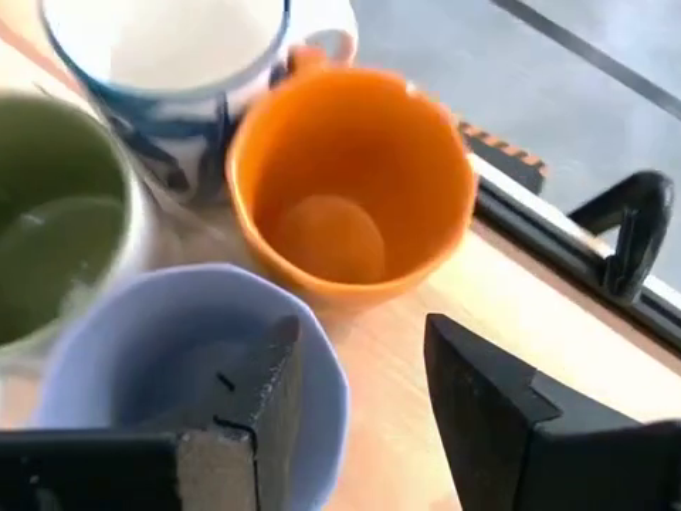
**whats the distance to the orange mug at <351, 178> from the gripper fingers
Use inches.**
It's 5.3 inches.

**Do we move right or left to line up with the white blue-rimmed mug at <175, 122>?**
For the white blue-rimmed mug at <175, 122>, it's left.

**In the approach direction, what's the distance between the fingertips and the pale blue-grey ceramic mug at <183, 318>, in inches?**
The pale blue-grey ceramic mug at <183, 318> is 1.9 inches ahead.

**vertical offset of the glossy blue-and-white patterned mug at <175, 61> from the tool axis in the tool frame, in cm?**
For the arm to point straight at the glossy blue-and-white patterned mug at <175, 61>, its up/down shift in the tool frame is 6.3 centimetres up.

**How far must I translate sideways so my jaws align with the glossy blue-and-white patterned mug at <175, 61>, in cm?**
6.1 centimetres left, approximately.

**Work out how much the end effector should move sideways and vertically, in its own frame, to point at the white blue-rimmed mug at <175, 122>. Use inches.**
The sideways and vertical offset from the gripper's axis to the white blue-rimmed mug at <175, 122> is 2.5 inches left and 1.7 inches up.

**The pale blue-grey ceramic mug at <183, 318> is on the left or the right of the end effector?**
I'd say left.

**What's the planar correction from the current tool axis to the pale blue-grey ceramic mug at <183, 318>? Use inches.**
To center the pale blue-grey ceramic mug at <183, 318> on the tool axis, the gripper moves 2.4 inches left and 0.9 inches down.

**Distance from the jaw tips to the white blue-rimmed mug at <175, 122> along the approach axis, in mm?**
70 millimetres forward.

